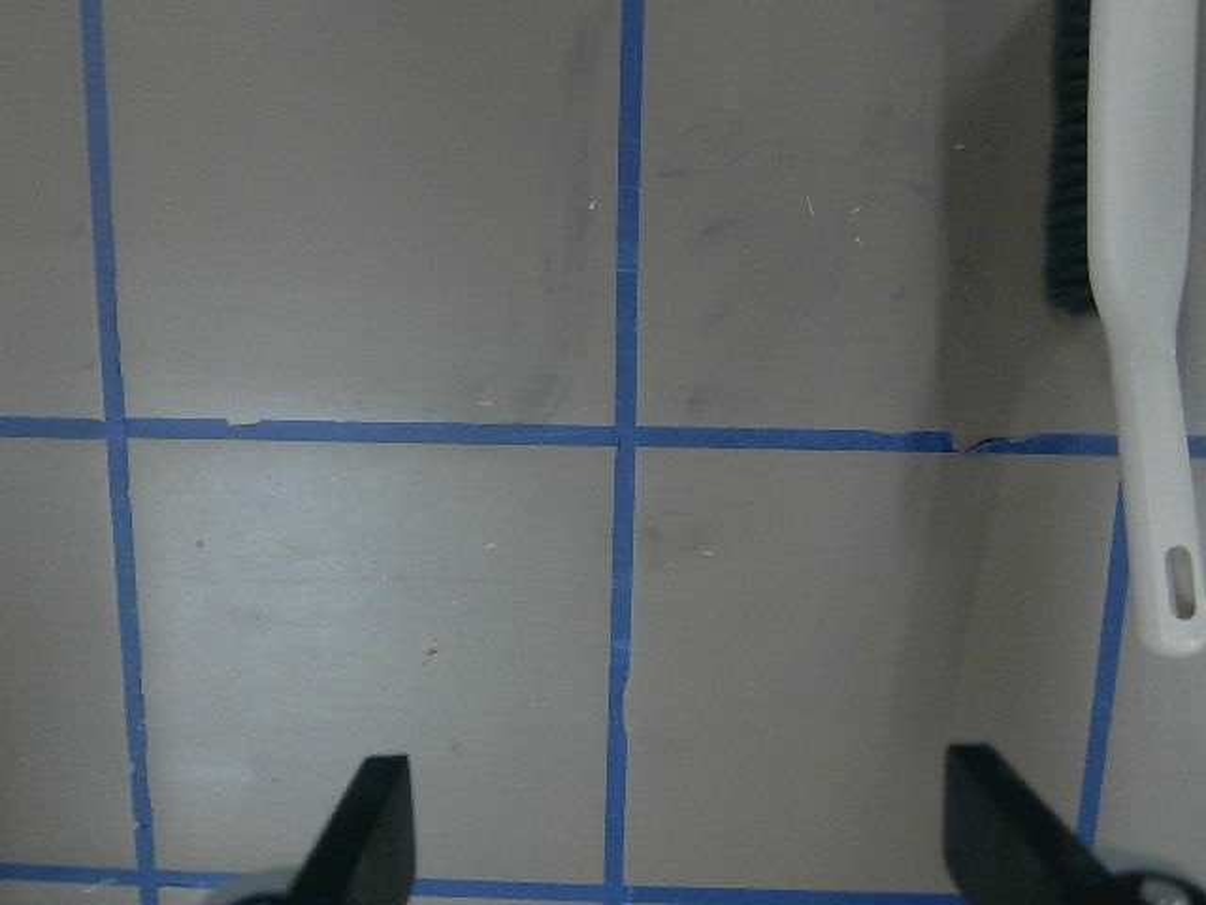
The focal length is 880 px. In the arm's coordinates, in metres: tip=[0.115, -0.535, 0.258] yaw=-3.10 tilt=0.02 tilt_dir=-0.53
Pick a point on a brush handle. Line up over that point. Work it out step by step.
Brush handle: pixel (1157, 485)
Spot straight below the gripper: (646, 525)
Offset right in the picture ≈ 0.196 m
Offset up in the picture ≈ 0.026 m
Picture right, in the arm's axes = (cos(yaw), sin(yaw)) = (cos(-3.10), sin(-3.10)) = (-0.999, -0.042)
Picture up, in the arm's axes = (-sin(yaw), cos(yaw)) = (0.042, -0.999)
Move = offset right * picture right + offset up * picture up = 0.196 * (-0.999, -0.042) + 0.026 * (0.042, -0.999) = (-0.195, -0.034) m
Target = tip + move = (0.115, -0.535) + (-0.195, -0.034) = (-0.080, -0.569) m
Distance to move = sqrt((-0.195)^2 + (-0.034)^2) = 0.198 m
Lined up before moving (within 0.02 m)? 0.198 >= 0.02, so no
